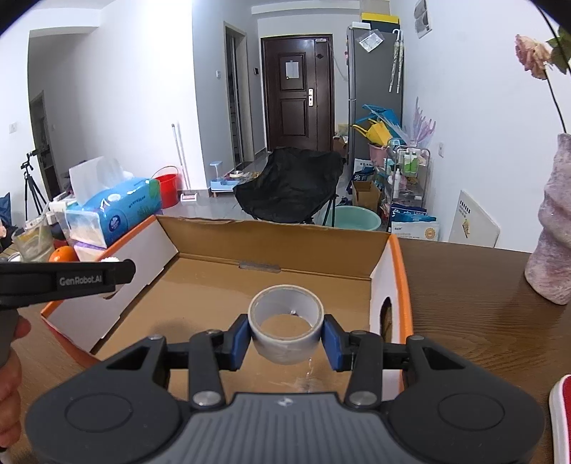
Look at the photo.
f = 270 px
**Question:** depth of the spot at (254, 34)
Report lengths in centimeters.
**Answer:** 312 cm

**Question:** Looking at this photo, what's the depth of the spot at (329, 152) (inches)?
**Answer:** 56 in

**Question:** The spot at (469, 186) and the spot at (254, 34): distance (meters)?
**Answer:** 4.10 m

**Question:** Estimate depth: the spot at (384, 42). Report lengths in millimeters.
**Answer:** 1848 mm

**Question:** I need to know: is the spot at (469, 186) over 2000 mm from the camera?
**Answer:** nope

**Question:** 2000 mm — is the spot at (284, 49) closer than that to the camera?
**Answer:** nope

